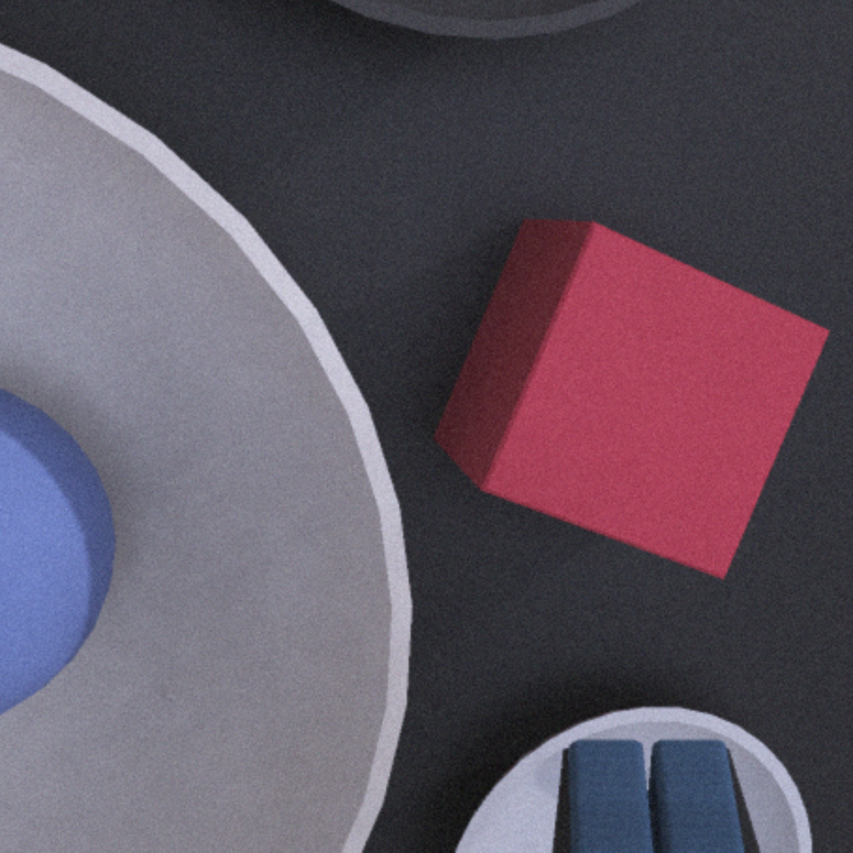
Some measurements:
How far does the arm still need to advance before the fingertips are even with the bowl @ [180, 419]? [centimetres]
It's 11.1 centimetres.
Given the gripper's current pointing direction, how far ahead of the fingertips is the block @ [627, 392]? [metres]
About 0.101 metres, forward only.
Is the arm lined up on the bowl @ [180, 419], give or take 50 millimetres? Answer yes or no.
no
